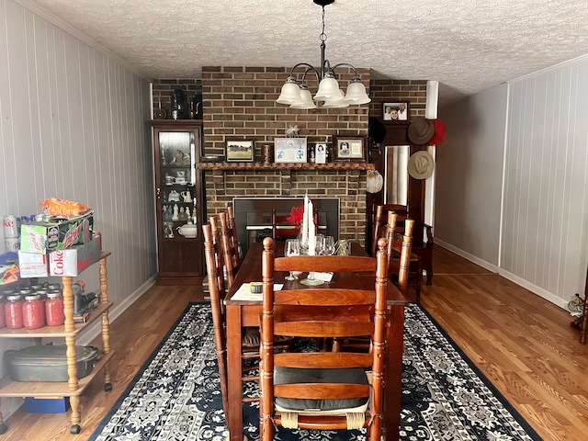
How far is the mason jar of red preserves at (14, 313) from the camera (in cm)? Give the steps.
Opposite edges: (13, 294), (14, 329)
Actual span: about 17.5 cm
Span in pixels = sqrt((14 - 13)^2 + (329 - 294)^2) = 35 px
Focal length: about 470 px
Depth = focal length * actual span / span in pixels = 470 * 17.5 / 35 = 235.0 cm
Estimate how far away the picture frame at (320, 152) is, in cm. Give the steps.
Opposite edges: (321, 143), (321, 163)
Actual span: about 21.6 cm
Span in pixels = 163 - 143 = 20 px
Depth = focal length * actual span / span in pixels = 470 * 21.6 / 20 = 507.6 cm
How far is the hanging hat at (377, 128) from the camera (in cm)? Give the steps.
Opposite edges: (375, 117), (375, 144)
Actual span: about 31.8 cm
Span in pixels = 144 - 117 = 27 px
Depth = focal length * actual span / span in pixels = 470 * 31.8 / 27 = 553.6 cm
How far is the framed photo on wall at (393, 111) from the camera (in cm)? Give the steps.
Opposite edges: (382, 111), (407, 111)
Actual span: about 30.1 cm
Span in pixels = 407 - 382 = 25 px
Depth = focal length * actual span / span in pixels = 470 * 30.1 / 25 = 565.9 cm
